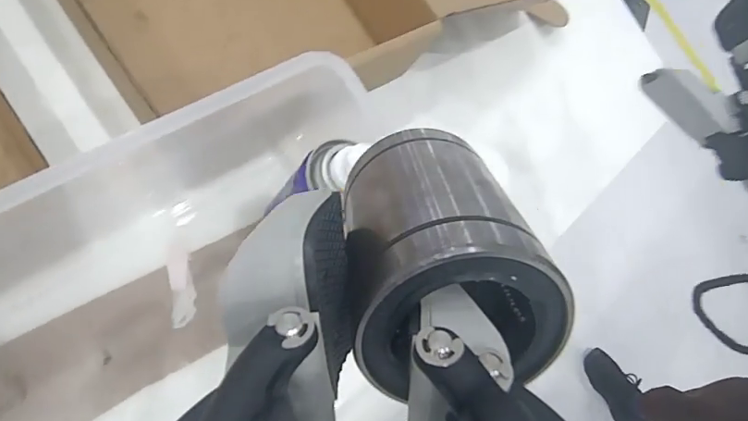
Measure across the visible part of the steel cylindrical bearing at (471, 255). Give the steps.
Actual span ≈ 5.2 cm
Edge pixels: (348, 273), (543, 245)
Span in the image = √((543 − 348)² + (273 − 245)²) = 197 px
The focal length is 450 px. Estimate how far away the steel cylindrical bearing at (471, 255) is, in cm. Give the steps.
Depth = focal length × actual span ÷ span in the image = 450 × 5.2 ÷ 197 = 11.9 cm
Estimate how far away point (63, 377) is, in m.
0.233
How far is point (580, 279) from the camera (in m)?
1.450
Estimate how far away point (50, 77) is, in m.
0.268
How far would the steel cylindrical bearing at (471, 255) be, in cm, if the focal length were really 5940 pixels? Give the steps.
Depth = focal length × actual span ÷ span in the image = 5940 × 5.2 ÷ 197 = 156.8 cm
